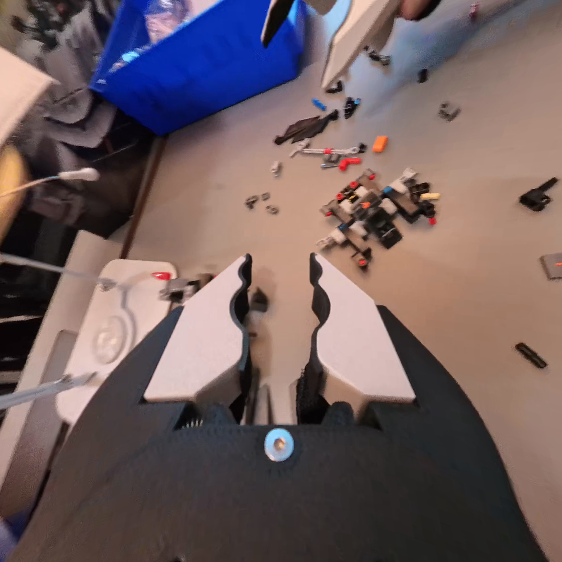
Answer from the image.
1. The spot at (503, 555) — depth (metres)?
Around 0.037 m.
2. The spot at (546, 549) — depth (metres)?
Around 0.127 m.
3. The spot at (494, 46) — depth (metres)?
Around 0.213 m.
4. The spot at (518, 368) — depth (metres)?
Around 0.151 m.
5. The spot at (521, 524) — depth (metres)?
Around 0.043 m.
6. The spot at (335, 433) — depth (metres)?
Around 0.051 m.
